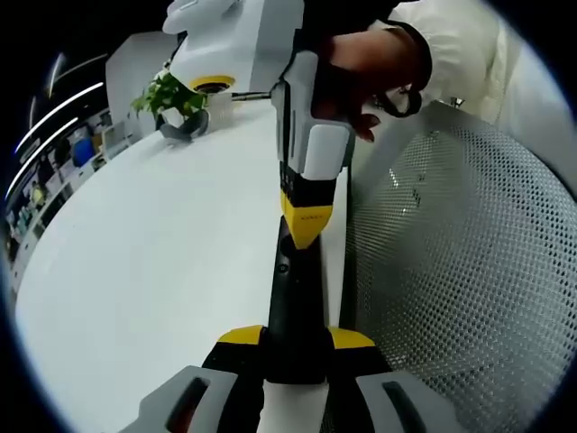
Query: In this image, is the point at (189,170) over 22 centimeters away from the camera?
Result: Yep.
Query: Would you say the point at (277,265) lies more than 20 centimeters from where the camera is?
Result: Nope.
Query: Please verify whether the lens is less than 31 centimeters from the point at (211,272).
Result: Yep.
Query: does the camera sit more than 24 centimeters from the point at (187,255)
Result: Nope.
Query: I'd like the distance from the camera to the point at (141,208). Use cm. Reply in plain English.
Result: The depth is 23.5 centimeters.
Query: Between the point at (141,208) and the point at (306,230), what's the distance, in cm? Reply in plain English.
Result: Estimated: 28.6 centimeters.
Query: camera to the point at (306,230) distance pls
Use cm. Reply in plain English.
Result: 12.9 centimeters, roughly.
